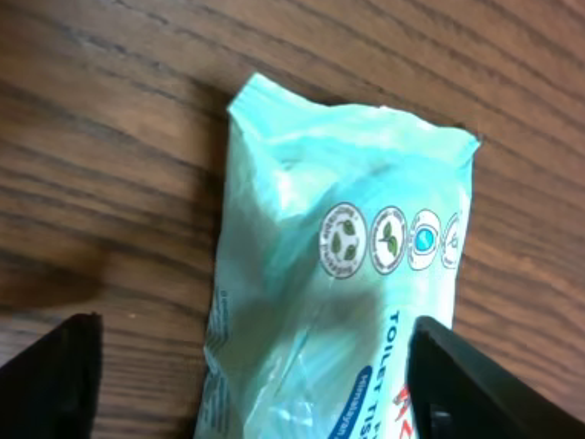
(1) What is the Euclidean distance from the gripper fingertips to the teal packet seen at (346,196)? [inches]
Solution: 1.4
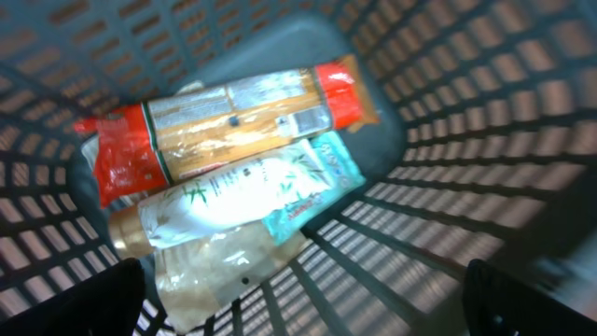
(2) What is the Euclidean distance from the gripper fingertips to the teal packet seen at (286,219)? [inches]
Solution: 9.6
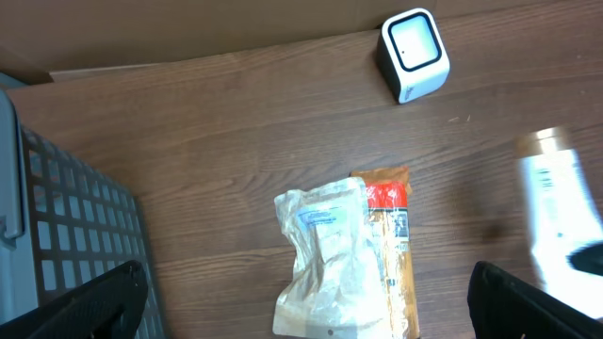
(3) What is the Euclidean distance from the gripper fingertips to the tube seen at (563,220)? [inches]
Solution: 14.2
